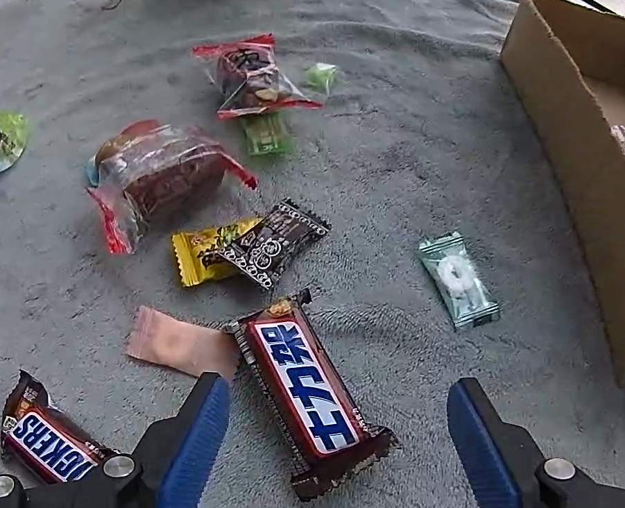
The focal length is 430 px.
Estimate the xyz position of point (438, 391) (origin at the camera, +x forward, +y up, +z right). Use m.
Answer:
(0.162, -0.056, 0.051)

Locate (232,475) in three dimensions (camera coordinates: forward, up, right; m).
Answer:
(0.144, -0.083, -0.031)

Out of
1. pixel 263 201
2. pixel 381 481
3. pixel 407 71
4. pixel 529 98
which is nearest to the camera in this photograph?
pixel 381 481

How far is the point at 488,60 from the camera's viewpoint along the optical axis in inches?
10.86

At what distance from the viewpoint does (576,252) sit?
19.6 centimetres

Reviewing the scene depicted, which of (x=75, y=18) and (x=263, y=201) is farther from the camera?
(x=75, y=18)

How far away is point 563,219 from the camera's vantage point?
0.677ft

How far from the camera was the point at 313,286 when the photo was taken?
0.603ft

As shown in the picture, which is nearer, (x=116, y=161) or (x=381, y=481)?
(x=381, y=481)

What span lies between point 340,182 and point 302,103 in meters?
0.05

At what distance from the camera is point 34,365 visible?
6.32 inches

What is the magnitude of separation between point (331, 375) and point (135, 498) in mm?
90

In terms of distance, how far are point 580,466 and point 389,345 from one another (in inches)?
4.12

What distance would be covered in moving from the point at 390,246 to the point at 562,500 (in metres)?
0.14

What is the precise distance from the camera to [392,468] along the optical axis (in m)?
0.15

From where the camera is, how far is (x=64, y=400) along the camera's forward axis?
0.15m

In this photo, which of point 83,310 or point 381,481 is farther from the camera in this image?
point 83,310

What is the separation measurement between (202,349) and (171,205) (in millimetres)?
65

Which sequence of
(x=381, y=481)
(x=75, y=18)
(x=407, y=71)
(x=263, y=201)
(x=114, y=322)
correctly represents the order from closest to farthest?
(x=381, y=481) < (x=114, y=322) < (x=263, y=201) < (x=407, y=71) < (x=75, y=18)

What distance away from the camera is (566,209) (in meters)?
0.21

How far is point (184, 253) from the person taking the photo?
0.587 feet

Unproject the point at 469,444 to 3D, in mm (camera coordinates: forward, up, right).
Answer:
(89, -45, 37)

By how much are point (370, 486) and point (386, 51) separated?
0.871 feet
